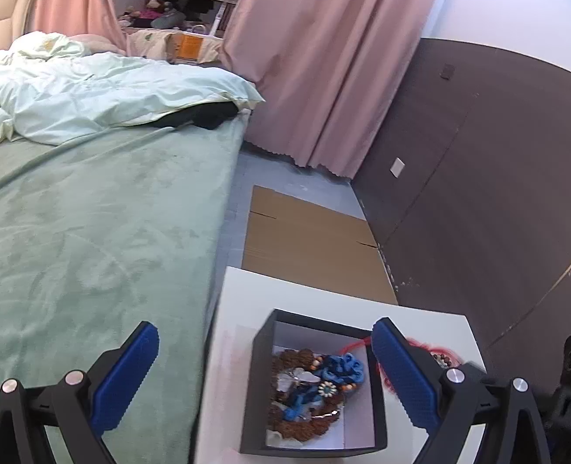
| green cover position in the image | [69, 250] |
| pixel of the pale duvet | [60, 94] |
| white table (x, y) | [230, 302] |
